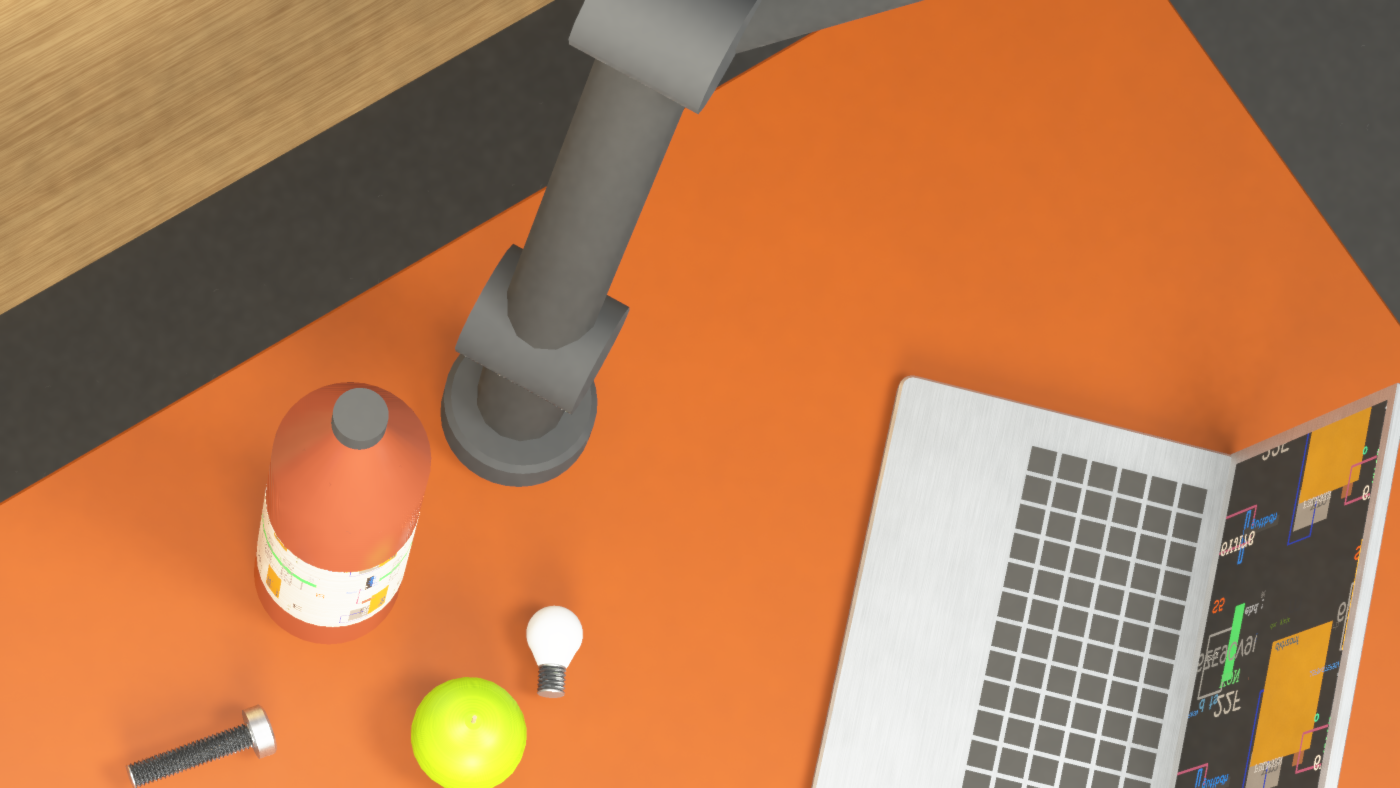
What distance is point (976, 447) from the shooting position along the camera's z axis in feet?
9.947

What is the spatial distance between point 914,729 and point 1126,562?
0.171 metres

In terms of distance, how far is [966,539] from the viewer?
3.013 m

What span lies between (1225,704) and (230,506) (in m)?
0.604

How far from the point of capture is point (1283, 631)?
290.9 centimetres

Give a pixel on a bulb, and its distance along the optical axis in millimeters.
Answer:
(553,646), 2941 millimeters

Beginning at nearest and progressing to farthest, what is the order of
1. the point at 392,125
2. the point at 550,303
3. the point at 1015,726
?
the point at 550,303 → the point at 1015,726 → the point at 392,125

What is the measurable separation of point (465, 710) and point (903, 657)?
277mm

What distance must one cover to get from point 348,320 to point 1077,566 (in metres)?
0.466

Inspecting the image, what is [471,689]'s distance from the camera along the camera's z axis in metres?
2.898

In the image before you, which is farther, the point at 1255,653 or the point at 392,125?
the point at 392,125

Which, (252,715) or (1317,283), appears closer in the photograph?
(252,715)

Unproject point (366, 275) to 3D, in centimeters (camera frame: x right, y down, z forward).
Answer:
(-26.2, -9.3, 391.1)

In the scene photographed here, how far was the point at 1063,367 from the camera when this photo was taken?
3.068 meters

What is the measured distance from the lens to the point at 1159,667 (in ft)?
9.850

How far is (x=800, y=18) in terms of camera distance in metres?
2.608

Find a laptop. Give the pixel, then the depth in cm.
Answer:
[1107, 601], 301.1 cm

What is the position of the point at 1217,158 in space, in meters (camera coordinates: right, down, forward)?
(0.325, -0.148, 3.125)

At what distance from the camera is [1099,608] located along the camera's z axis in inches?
118.46
